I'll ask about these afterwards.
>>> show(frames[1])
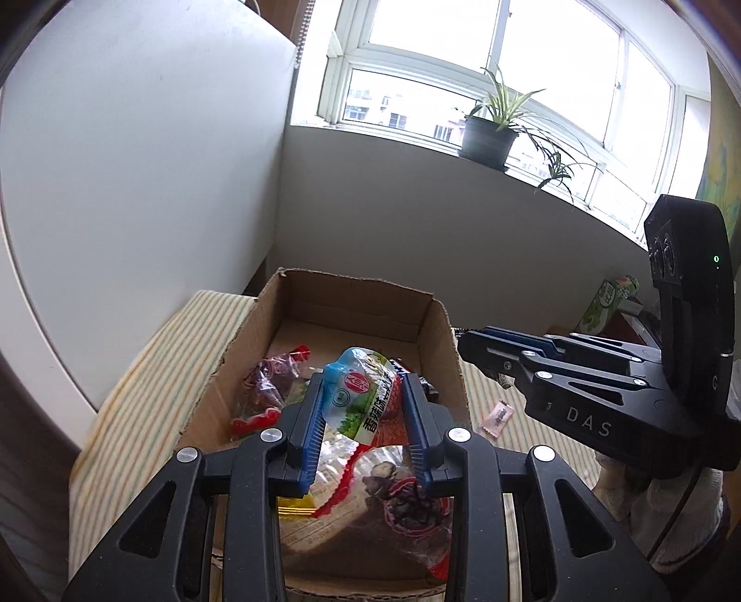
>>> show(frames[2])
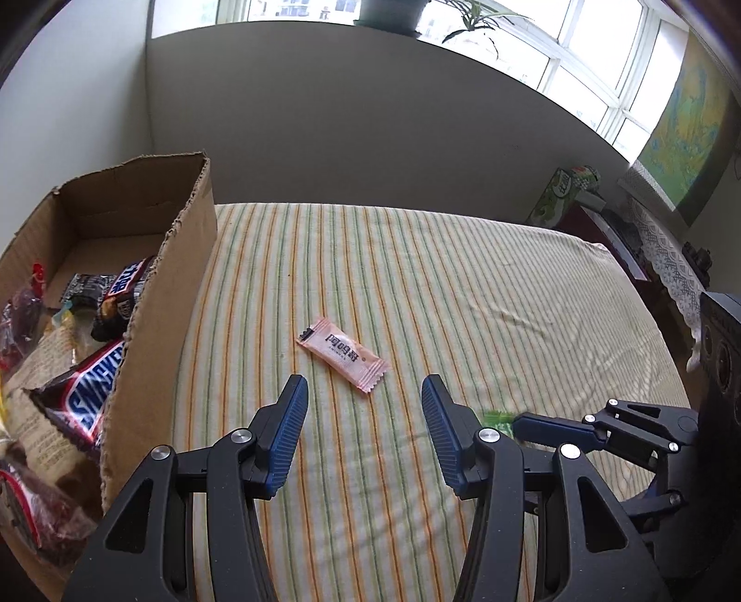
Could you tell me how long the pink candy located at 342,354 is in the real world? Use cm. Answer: 4.8 cm
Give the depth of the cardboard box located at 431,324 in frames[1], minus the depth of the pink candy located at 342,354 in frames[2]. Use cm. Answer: 12.7 cm
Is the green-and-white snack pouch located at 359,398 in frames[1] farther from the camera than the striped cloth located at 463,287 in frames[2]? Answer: Nope
